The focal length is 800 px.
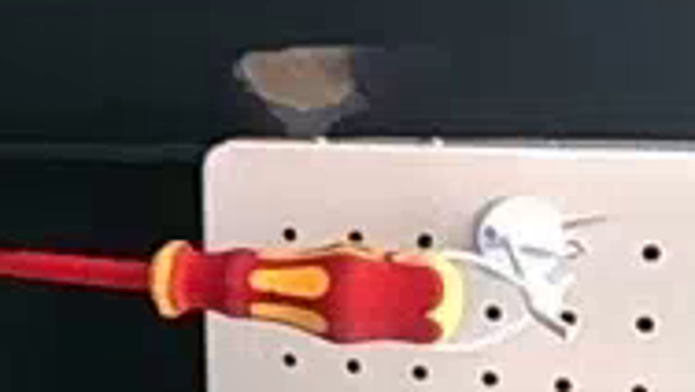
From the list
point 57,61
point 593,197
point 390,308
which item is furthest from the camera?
point 57,61

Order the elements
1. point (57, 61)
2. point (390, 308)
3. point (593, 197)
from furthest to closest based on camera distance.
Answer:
point (57, 61)
point (593, 197)
point (390, 308)

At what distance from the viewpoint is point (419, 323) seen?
25.0cm

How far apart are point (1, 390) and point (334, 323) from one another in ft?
0.906

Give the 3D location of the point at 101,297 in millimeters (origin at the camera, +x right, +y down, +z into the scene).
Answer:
(-132, 55, 414)

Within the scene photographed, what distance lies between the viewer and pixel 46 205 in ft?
1.349

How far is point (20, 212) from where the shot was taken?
41.5 cm

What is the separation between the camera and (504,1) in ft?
1.171

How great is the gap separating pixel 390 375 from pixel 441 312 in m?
0.114

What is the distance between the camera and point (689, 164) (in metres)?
0.323

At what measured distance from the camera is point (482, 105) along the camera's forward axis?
0.365 metres

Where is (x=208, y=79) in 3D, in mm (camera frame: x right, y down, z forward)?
(-68, -56, 383)

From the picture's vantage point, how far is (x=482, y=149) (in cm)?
33.5

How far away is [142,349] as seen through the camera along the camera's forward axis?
1.365 ft

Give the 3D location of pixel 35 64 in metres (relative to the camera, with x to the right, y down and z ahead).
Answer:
(-0.161, -0.068, 0.396)

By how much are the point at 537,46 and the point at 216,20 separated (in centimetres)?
14.6

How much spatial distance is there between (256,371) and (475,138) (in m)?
0.144

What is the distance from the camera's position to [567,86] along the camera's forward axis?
35.8 centimetres

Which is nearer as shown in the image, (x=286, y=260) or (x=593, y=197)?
(x=286, y=260)

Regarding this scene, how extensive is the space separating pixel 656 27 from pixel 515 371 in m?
0.154

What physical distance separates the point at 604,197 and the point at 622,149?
0.065 feet

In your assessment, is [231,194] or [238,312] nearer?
[238,312]

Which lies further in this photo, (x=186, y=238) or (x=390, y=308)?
(x=186, y=238)
